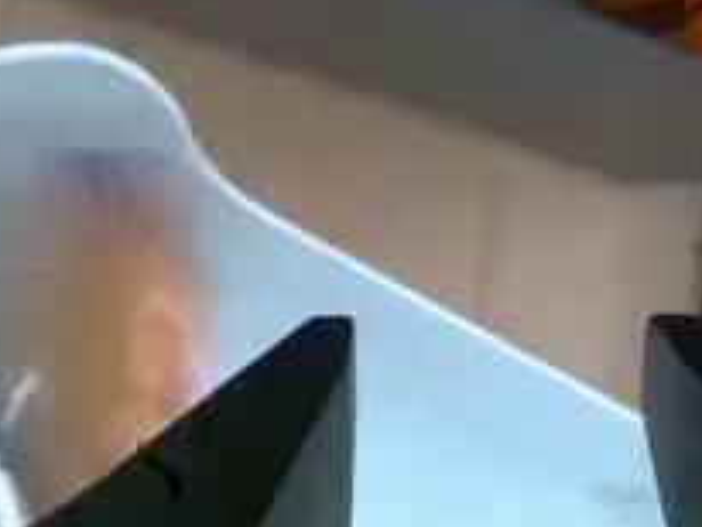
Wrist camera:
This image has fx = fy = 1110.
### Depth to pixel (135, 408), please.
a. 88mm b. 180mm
b. 180mm

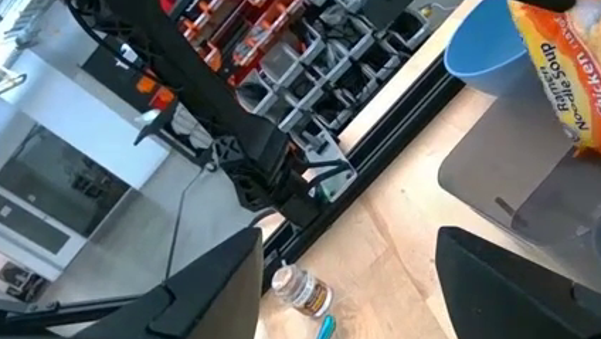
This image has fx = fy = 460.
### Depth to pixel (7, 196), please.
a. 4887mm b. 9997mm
a. 4887mm

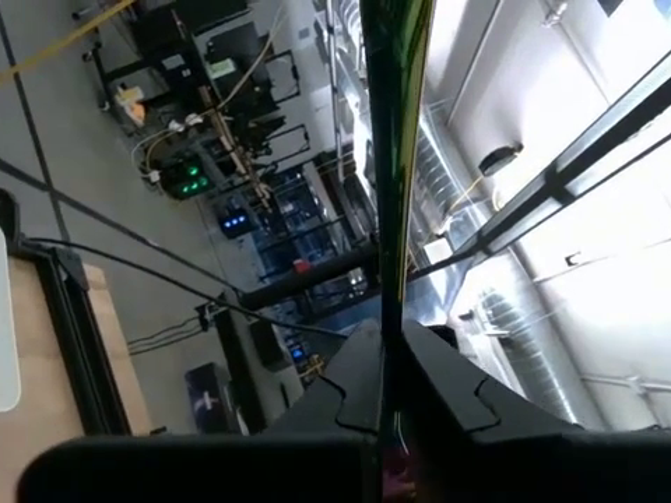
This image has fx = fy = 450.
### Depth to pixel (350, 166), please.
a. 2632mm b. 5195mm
b. 5195mm

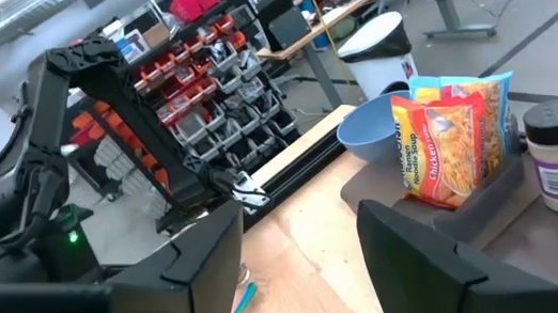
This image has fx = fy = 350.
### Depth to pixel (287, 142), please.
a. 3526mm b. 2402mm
b. 2402mm

